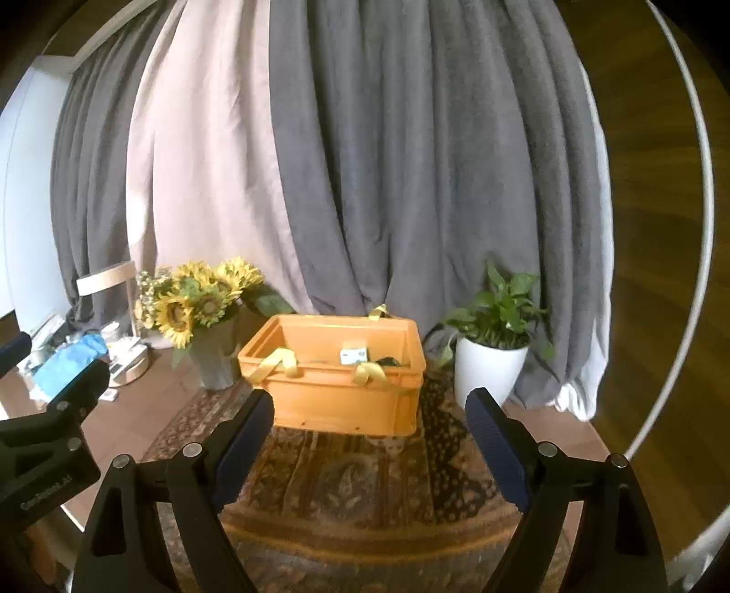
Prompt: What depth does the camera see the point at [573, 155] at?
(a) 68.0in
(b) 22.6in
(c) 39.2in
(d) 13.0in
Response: (d) 13.0in

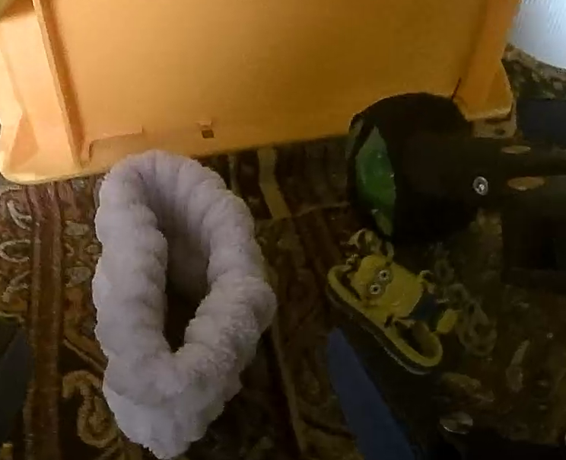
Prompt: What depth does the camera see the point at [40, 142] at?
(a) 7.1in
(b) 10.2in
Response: (a) 7.1in

